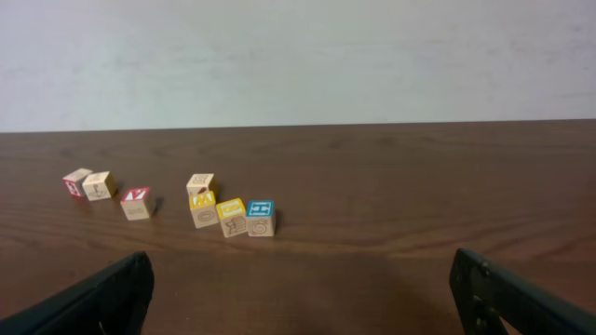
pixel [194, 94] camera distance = 23.7 in
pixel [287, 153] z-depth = 20.4 in
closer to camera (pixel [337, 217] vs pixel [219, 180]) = Pixel [337, 217]
